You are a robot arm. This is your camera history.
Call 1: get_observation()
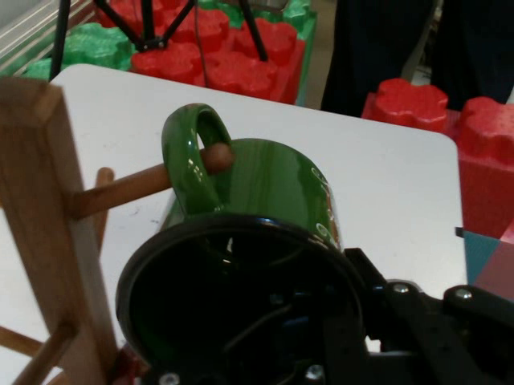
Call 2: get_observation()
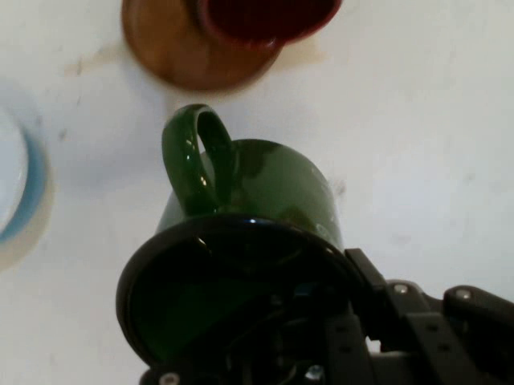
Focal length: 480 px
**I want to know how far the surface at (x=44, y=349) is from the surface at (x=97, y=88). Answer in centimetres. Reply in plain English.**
Roughly 23.2 centimetres.

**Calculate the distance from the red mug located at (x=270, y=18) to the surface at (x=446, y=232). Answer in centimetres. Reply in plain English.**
About 21.5 centimetres.

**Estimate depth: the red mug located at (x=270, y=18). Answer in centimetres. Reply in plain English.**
That's 37.9 centimetres.

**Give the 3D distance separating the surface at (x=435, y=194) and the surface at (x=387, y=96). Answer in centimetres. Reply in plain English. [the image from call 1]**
Roughly 29.2 centimetres in a straight line.

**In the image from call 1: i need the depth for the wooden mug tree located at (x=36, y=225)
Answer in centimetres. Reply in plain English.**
It's 17.3 centimetres away.

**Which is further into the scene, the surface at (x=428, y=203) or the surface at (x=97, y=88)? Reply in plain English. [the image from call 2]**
It would be the surface at (x=97, y=88).

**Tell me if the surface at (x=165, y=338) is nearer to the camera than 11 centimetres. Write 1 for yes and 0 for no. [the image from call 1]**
0

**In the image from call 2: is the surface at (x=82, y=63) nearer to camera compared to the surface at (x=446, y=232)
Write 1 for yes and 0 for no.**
0

